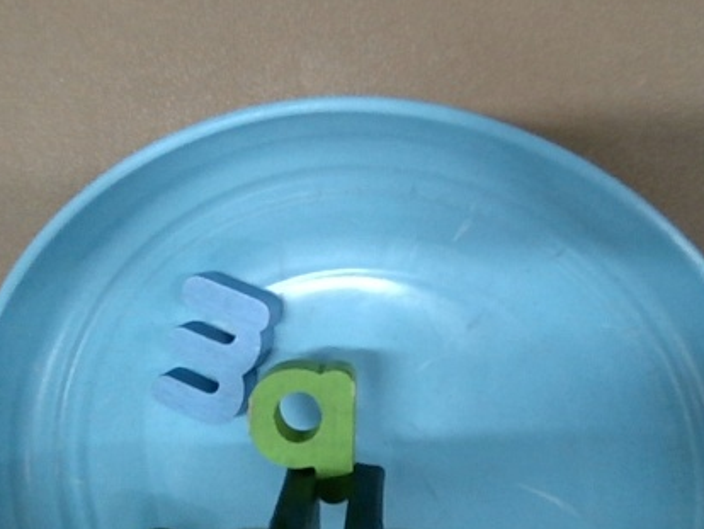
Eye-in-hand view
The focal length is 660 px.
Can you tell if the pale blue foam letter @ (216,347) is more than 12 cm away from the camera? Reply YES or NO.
YES.
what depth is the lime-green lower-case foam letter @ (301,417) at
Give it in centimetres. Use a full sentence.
Relative to the camera, the lime-green lower-case foam letter @ (301,417) sits at a depth of 16.7 cm.
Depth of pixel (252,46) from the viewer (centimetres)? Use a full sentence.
Pixel (252,46) sits 16.5 cm from the camera.
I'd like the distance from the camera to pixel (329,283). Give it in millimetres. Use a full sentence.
Pixel (329,283) has a depth from the camera of 166 mm.
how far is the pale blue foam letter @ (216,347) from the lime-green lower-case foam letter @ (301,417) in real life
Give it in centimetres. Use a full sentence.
The Euclidean distance from the lime-green lower-case foam letter @ (301,417) to the pale blue foam letter @ (216,347) measures 2.8 cm.
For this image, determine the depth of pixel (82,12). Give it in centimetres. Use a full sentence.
Relative to the camera, pixel (82,12) sits at a depth of 17.1 cm.
